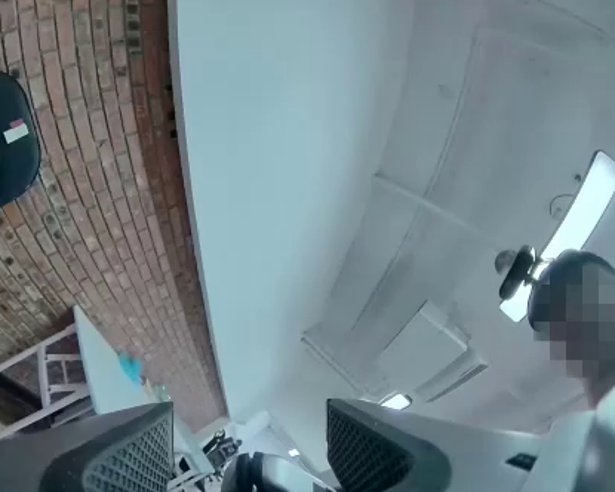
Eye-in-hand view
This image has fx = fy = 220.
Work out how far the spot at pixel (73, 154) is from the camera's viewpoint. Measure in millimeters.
The depth is 509 mm.
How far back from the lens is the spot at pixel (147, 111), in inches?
The depth is 26.4 in.
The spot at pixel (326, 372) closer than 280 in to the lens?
yes
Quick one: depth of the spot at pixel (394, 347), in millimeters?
About 2065 mm.
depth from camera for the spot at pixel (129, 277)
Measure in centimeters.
Estimated at 87.2 cm.
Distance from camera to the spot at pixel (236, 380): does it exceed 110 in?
no
